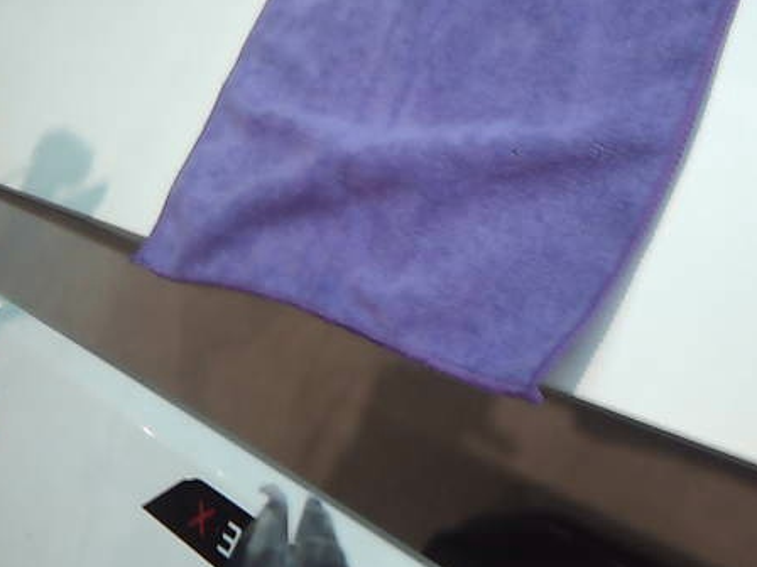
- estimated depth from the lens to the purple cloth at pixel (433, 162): 14.2 in
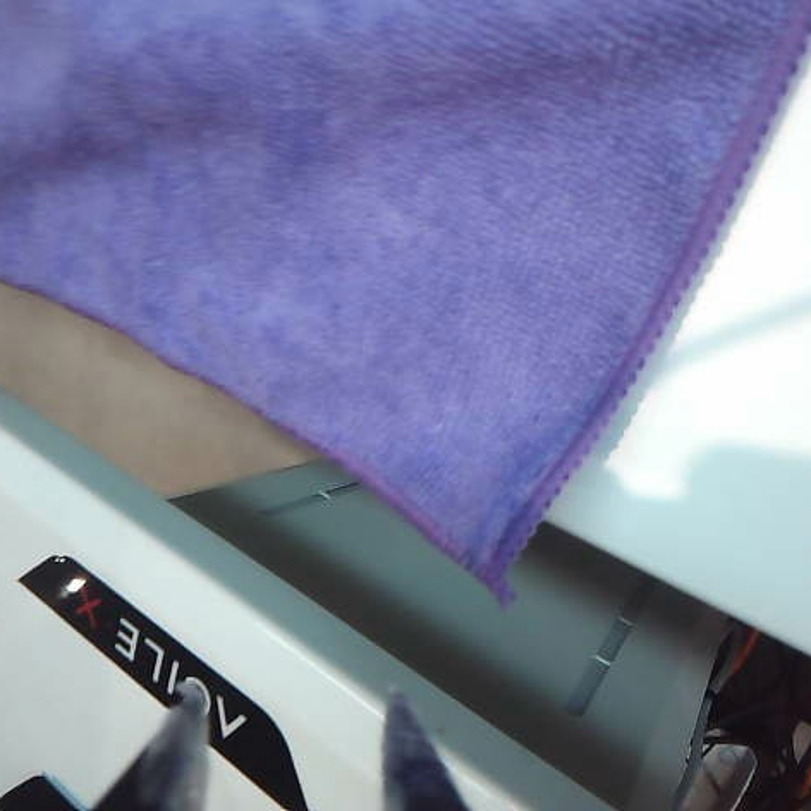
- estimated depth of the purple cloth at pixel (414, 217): 7.0 in
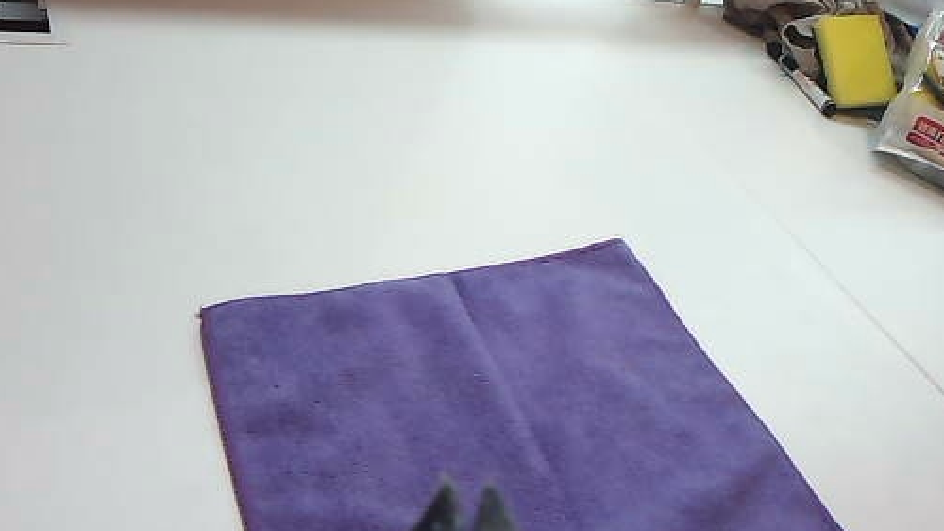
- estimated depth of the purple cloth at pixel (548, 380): 19.6 in
